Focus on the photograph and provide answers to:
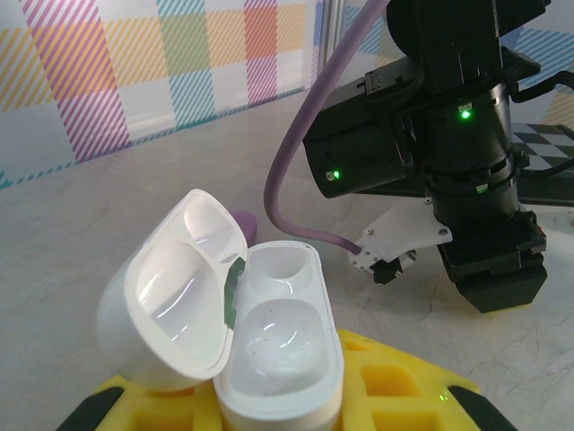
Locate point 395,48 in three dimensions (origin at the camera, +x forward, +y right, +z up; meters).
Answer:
(0.751, 0.243, 0.362)

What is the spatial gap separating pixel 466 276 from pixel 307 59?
70.0cm

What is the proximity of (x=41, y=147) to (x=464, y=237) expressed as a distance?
0.522 metres

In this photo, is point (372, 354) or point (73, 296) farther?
point (73, 296)

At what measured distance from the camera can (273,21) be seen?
0.698 meters

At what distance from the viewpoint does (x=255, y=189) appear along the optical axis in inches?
17.84

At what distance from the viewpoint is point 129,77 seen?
0.528m

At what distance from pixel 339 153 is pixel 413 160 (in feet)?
0.153

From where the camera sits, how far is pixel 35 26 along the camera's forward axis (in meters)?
0.421

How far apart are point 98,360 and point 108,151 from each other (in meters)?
0.382

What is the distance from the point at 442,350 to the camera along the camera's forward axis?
0.891 feet

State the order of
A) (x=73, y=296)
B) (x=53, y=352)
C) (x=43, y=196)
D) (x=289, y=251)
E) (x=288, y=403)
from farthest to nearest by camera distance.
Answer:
(x=43, y=196) → (x=73, y=296) → (x=53, y=352) → (x=289, y=251) → (x=288, y=403)

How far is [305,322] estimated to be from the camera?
6.9 cm

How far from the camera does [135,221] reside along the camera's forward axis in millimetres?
390

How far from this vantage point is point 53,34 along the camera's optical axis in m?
0.436

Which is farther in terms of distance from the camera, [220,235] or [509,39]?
[509,39]

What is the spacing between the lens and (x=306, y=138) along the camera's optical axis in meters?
0.232

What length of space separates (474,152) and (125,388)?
0.218m

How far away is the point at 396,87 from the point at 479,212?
0.103m

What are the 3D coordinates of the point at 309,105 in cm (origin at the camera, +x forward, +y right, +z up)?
(15.4, 1.2, 4.9)

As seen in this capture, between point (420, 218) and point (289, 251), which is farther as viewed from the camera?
point (420, 218)

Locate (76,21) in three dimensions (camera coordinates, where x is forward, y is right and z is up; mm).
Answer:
(450, -265, 251)

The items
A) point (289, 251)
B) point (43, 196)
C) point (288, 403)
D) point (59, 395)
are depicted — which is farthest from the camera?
point (43, 196)
